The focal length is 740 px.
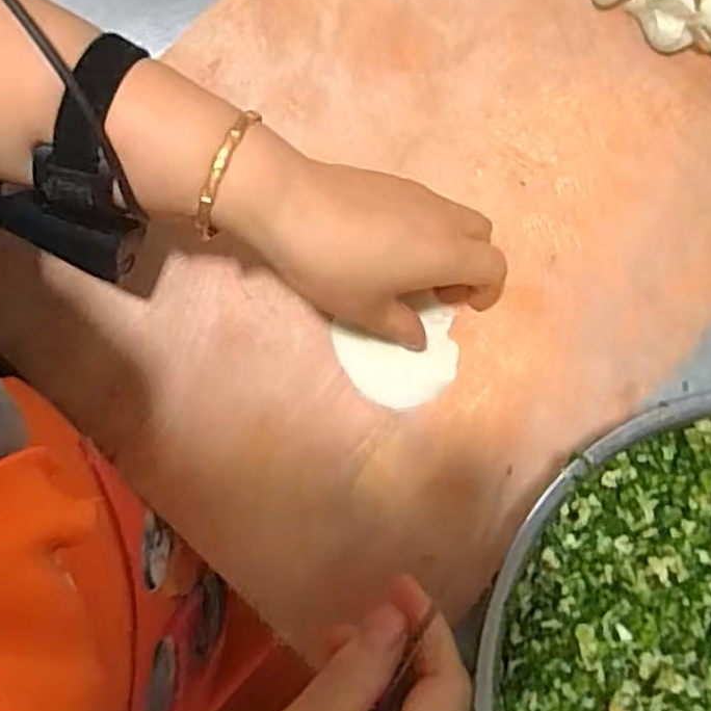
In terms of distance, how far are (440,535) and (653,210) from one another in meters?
0.231

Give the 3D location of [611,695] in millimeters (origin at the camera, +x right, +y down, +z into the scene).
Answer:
(127, 163, 394)

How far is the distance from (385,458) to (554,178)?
198 millimetres

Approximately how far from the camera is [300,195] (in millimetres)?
335

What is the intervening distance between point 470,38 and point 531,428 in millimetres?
244

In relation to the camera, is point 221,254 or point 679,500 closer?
point 679,500

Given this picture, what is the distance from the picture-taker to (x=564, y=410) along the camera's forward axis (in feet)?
1.447

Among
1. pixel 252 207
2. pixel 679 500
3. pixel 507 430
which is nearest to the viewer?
pixel 252 207

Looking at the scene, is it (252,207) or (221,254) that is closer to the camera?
(252,207)

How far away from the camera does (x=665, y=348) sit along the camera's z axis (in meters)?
0.444

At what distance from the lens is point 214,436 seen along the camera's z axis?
44.6 centimetres

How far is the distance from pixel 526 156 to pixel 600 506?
0.207 metres

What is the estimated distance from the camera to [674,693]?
0.390 metres

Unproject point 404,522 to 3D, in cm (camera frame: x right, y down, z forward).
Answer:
(2.9, 9.0, 43.9)

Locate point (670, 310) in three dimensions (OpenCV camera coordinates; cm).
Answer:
(19.1, -3.0, 44.5)

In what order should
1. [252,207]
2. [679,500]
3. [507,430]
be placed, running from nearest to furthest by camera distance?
[252,207] → [679,500] → [507,430]

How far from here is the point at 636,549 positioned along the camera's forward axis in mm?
390

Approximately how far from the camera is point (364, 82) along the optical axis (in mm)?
444

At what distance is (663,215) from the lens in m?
0.444

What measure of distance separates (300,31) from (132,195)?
0.182 meters

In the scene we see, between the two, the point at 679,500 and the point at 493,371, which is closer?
the point at 679,500

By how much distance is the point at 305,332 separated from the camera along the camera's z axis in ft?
1.450

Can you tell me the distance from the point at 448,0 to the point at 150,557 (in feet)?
1.252
